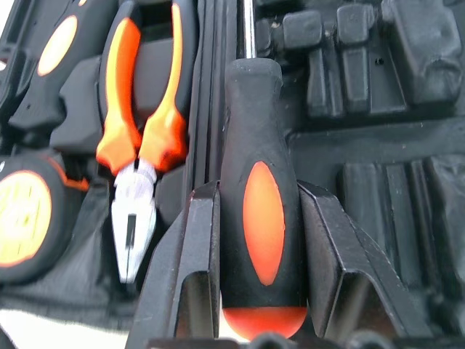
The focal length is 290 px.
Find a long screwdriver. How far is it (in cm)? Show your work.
Location: (262, 188)
Endpoints: (221, 169), (292, 169)
Apparent span = 292 − 221 = 71 px
True span ≈ 2.0 cm
Distance from the camera = focal length × true span / apparent span = 290 × 2.0 / 71 = 8.2 cm
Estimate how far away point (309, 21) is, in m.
0.125
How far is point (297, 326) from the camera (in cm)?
7.2
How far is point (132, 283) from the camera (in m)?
0.113
